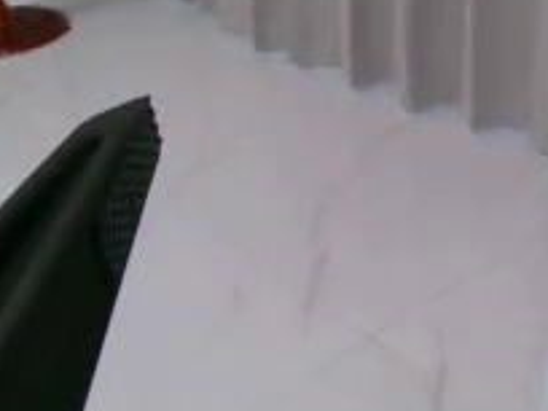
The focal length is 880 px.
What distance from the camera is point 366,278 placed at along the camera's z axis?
5.047 ft

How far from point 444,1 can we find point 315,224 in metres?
0.619

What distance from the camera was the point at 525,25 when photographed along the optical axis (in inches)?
70.46

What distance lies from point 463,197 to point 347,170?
10.15 inches

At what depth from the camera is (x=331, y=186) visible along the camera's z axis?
1.792 meters

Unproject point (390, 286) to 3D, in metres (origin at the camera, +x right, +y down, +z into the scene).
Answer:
(0.206, 0.139, 1.519)

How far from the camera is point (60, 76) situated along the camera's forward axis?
2274 mm

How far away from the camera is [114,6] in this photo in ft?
8.848

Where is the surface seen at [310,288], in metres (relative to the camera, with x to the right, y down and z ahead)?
(0.068, 0.142, 1.530)

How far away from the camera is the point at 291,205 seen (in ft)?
5.739

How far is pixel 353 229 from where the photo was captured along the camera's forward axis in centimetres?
166.3

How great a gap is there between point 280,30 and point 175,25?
321 millimetres

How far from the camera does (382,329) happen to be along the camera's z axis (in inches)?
56.31

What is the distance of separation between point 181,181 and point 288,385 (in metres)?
0.627

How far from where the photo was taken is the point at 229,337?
144.0 centimetres

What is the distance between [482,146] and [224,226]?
590 millimetres

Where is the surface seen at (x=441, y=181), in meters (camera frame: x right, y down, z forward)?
(0.345, -0.049, 1.765)
